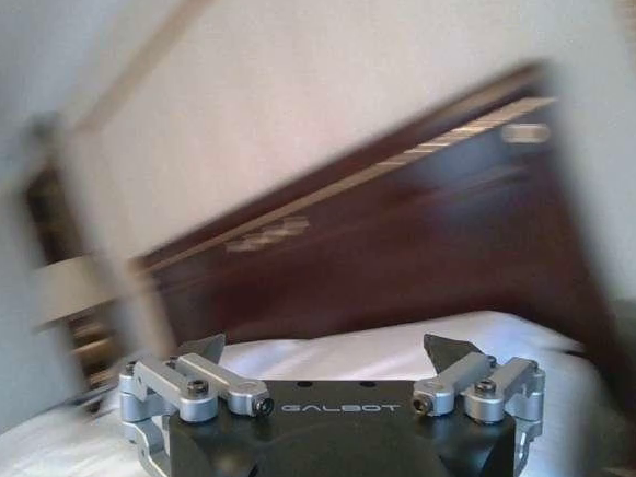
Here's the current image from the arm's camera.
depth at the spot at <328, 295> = 142 cm
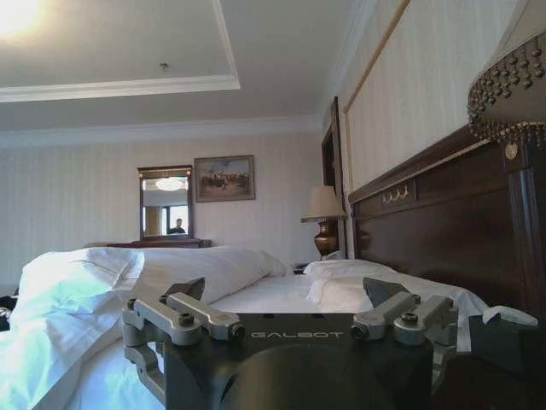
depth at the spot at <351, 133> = 279 cm
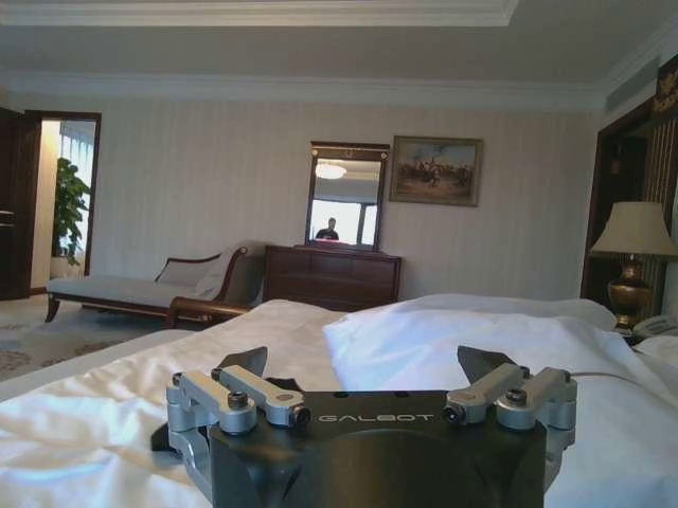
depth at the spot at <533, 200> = 362 cm
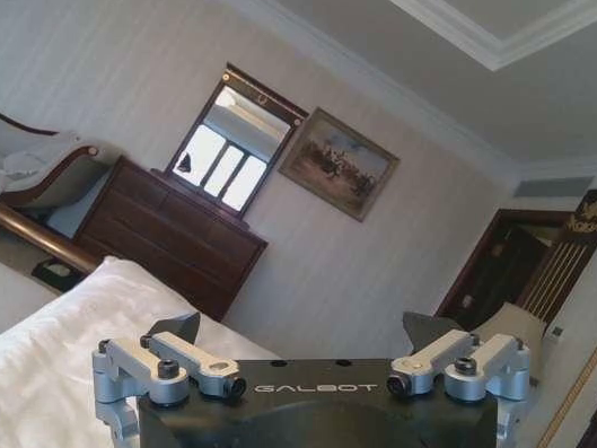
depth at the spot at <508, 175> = 373 cm
